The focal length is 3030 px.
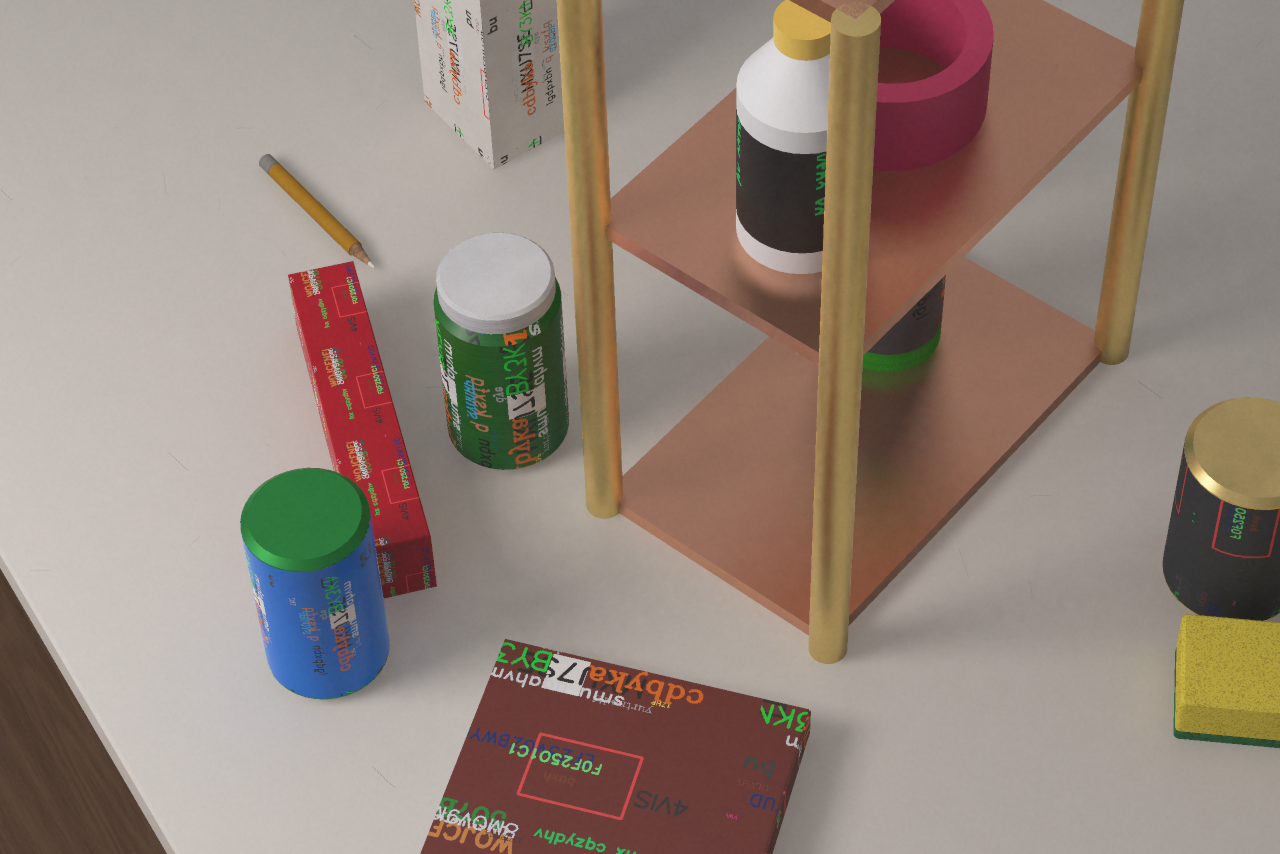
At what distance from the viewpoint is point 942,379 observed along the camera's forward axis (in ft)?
5.67

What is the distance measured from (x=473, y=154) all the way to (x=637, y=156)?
10.1cm

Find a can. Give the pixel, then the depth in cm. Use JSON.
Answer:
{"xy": [316, 582], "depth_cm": 152.4}

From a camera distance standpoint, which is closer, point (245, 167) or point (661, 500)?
point (661, 500)

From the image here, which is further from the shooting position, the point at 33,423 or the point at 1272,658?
the point at 33,423

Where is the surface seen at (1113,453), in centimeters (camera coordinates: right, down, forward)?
(26.6, 1.5, 170.2)

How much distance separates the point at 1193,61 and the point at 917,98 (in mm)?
468

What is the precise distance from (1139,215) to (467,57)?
417 mm

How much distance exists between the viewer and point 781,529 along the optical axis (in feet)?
5.45

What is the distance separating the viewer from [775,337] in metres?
1.46

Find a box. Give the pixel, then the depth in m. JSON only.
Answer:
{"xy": [362, 420], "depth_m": 1.669}

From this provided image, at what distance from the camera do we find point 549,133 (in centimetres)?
186.3

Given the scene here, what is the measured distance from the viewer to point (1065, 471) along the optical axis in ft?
5.56

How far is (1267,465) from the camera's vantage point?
1.55 m

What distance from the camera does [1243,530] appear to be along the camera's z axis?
1.56 m

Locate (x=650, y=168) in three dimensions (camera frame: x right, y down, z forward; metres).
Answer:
(0.005, -0.130, 1.527)

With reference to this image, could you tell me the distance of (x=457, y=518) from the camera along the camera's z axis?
66.26 inches

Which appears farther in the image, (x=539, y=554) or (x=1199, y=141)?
(x=1199, y=141)

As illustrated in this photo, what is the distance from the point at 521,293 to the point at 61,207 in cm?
37.3
